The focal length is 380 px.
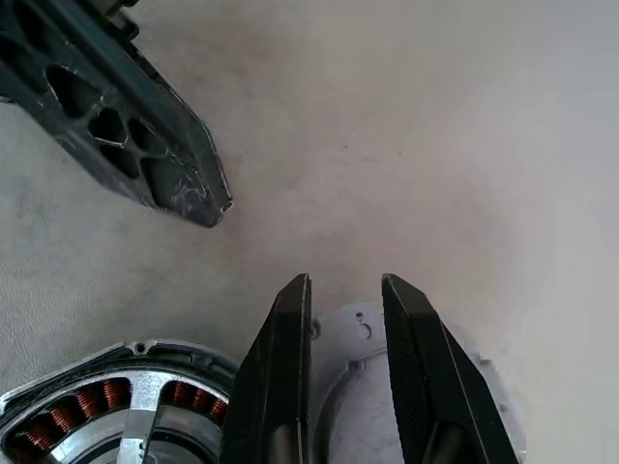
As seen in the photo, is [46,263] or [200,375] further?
[46,263]

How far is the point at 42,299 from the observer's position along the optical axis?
4.90 inches

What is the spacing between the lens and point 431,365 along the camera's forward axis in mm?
70

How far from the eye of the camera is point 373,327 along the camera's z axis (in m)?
0.109

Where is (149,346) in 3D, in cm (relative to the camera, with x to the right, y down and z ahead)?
(-4.2, 3.1, 10.2)

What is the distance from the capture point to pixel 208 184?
0.348 ft

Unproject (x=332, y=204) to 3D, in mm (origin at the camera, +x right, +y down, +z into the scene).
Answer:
(13, -12, 173)

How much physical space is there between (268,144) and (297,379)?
0.411 feet

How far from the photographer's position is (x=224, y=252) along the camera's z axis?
5.81 inches

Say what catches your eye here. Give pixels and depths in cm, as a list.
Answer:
- pale grey-white round lid [363,333]: 10.7 cm

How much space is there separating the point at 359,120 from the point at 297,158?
0.044 meters

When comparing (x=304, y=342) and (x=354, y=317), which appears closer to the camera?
(x=304, y=342)

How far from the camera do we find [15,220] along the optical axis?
0.424 feet

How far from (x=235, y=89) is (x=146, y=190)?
8.1 cm

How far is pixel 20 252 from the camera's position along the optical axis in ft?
0.417

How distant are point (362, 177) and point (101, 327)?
125 mm

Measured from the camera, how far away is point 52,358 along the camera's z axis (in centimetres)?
11.9

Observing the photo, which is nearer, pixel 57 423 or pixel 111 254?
pixel 57 423
